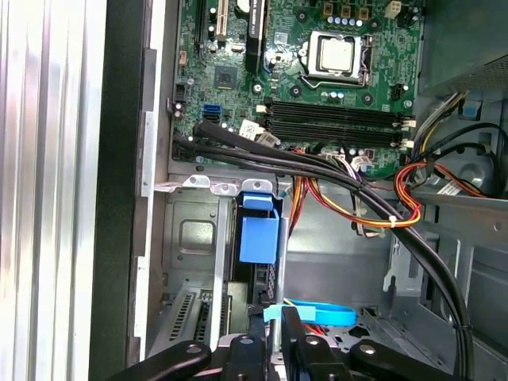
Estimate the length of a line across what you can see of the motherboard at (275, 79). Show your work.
Physical size ≈ 24.5 cm
Endpoints: (177, 72), (414, 89)
Apparent size = √((414 - 177)² + (89 - 72)²) = 238 px
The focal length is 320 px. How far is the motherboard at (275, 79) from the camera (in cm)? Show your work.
Depth = focal length · physical size / apparent size = 320 · 24.5 / 238 = 32.9 cm
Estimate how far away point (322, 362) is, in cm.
9.5
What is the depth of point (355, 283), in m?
0.350
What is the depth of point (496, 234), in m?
0.214
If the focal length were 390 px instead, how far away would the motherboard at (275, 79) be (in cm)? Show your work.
Depth = focal length · physical size / apparent size = 390 · 24.5 / 238 = 40.1 cm
